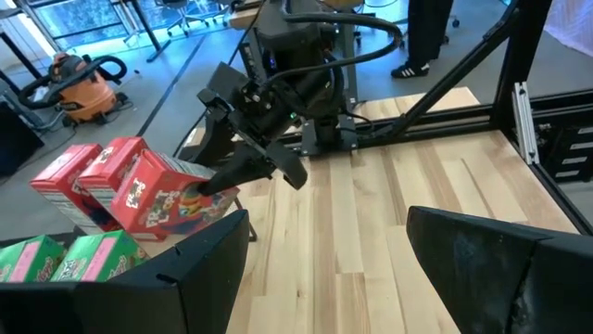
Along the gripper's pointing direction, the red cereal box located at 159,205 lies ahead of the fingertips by 17.8 cm.
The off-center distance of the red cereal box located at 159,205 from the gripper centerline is 15.4 cm to the left.
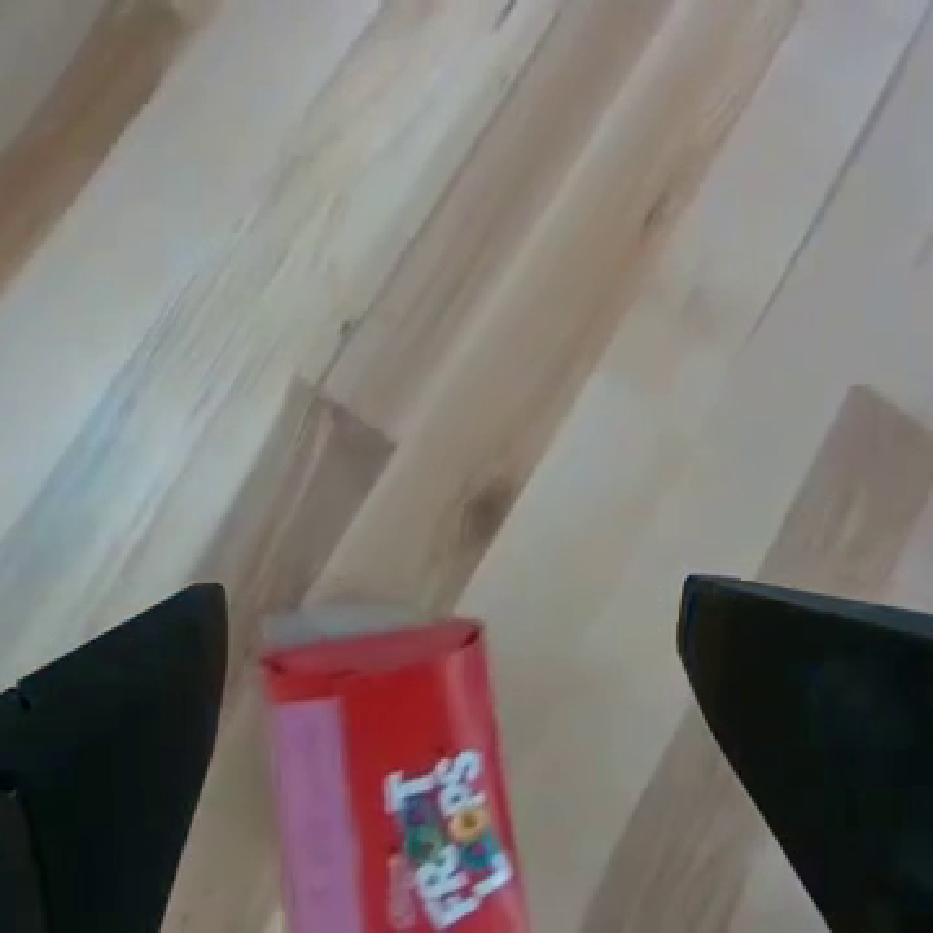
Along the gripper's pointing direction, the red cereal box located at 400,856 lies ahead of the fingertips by 1.6 cm.
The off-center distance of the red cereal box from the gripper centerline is 0.6 cm to the left.
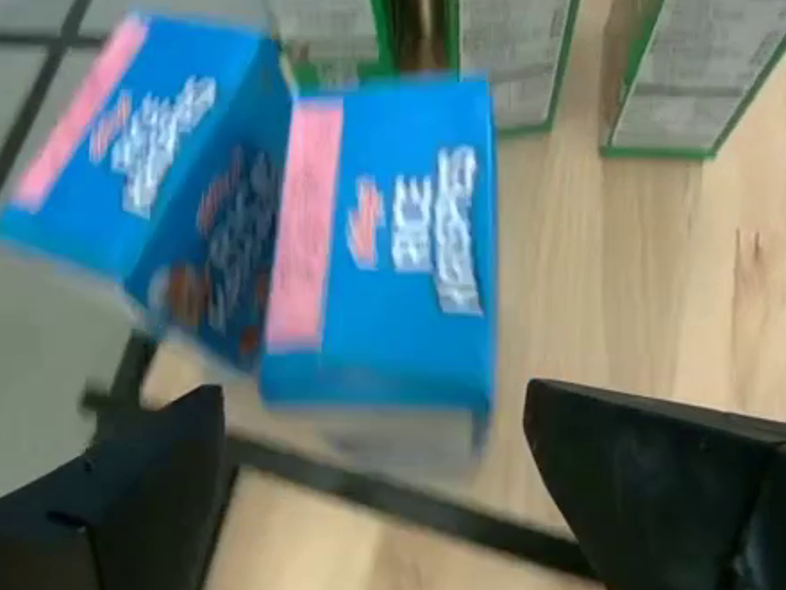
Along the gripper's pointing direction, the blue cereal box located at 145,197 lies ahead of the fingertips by 3.6 cm.
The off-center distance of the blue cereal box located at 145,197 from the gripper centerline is 5.0 cm to the left.
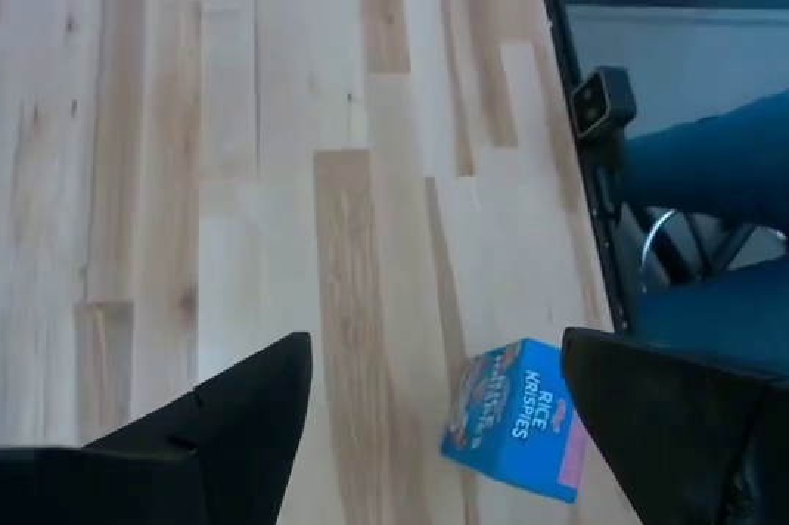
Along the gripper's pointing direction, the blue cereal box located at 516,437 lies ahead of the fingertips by 9.8 cm.
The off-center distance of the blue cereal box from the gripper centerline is 5.1 cm to the right.
